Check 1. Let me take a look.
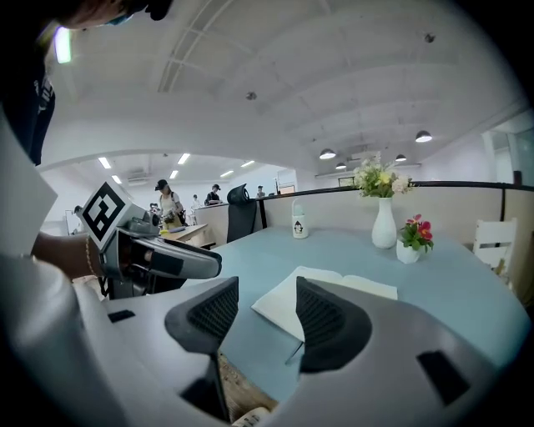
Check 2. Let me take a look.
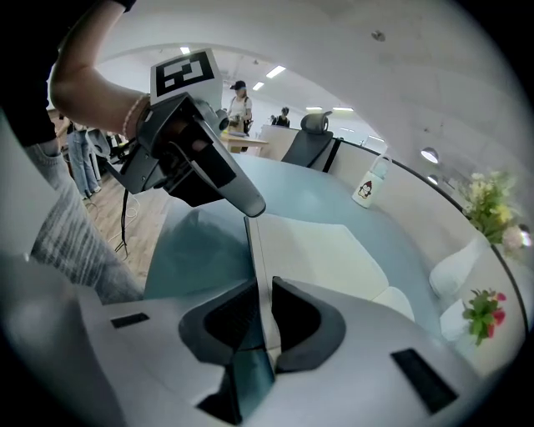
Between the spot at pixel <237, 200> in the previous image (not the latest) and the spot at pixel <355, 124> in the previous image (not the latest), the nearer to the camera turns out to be the spot at pixel <237, 200> in the previous image (not the latest).
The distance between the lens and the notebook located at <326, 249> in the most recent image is 17 centimeters.
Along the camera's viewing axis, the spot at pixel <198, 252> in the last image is 13 centimeters out.
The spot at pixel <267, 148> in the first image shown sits 342 centimeters from the camera.
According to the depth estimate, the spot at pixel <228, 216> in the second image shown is 19 centimeters from the camera.
